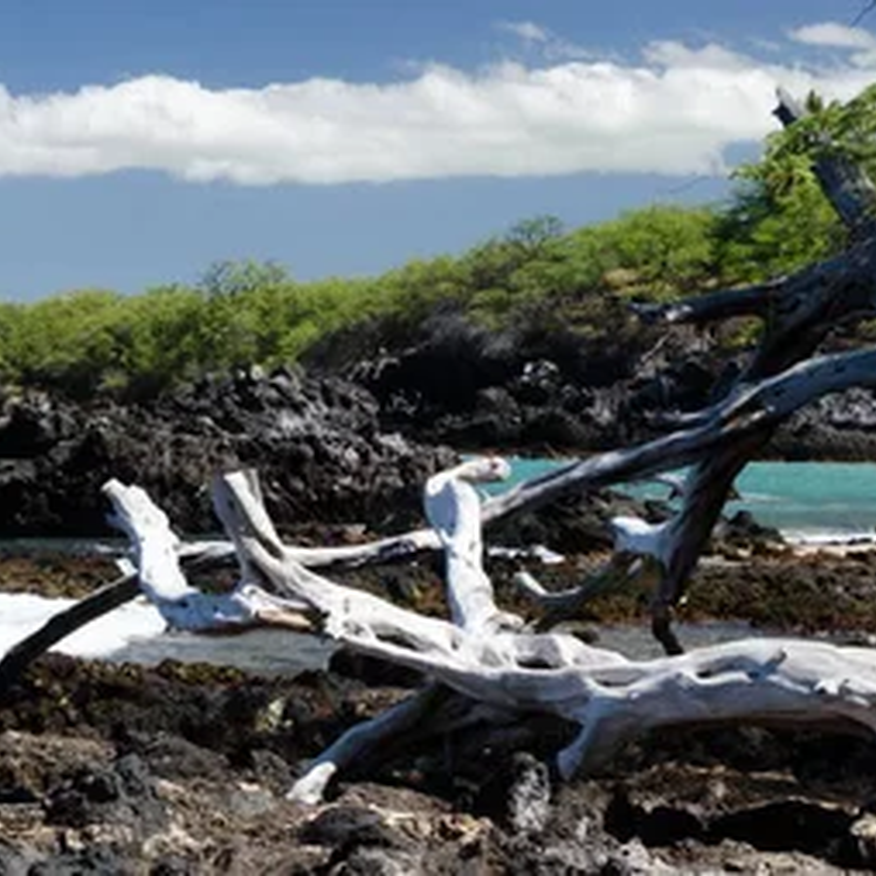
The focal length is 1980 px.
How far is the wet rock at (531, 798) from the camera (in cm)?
825.0
